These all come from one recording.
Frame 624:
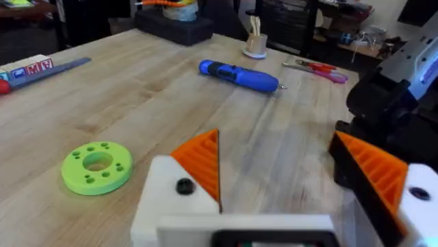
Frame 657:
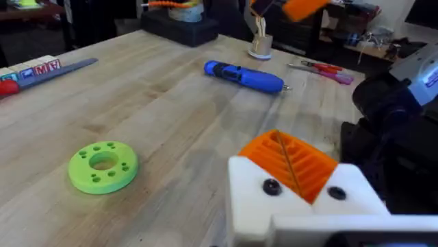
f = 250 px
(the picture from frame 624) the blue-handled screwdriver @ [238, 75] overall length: 214 millimeters
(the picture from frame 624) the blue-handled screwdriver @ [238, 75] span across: 45 millimeters
